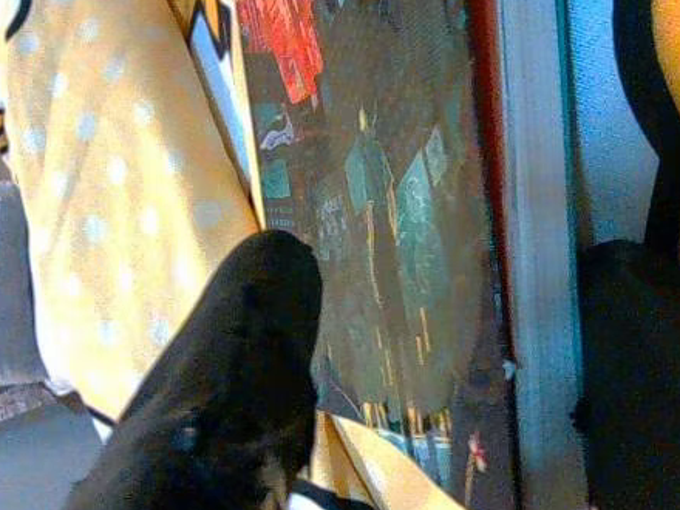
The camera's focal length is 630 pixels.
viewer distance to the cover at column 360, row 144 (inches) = 5
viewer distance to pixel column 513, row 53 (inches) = 3
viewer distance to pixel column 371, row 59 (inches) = 5
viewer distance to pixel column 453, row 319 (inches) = 4
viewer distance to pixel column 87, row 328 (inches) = 11
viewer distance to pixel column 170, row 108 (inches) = 10
